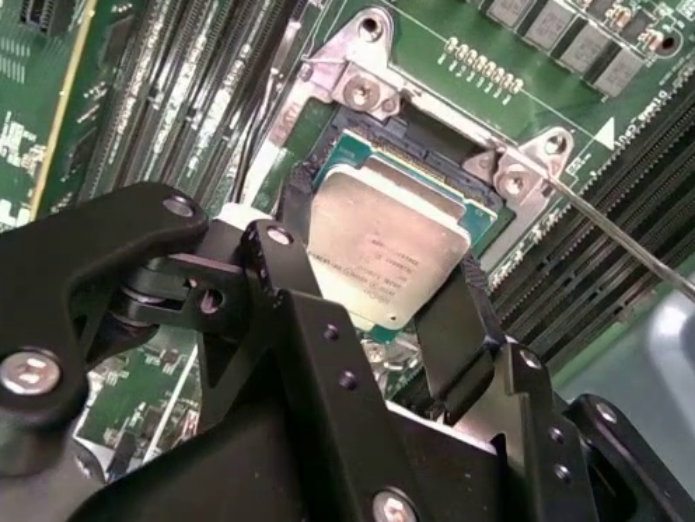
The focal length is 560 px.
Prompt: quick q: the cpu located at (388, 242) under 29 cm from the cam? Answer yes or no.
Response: yes

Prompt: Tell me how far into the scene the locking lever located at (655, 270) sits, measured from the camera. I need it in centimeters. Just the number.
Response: 10.7

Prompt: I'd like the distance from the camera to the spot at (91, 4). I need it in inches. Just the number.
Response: 3.9

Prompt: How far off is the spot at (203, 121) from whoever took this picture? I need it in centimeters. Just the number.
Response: 14.3

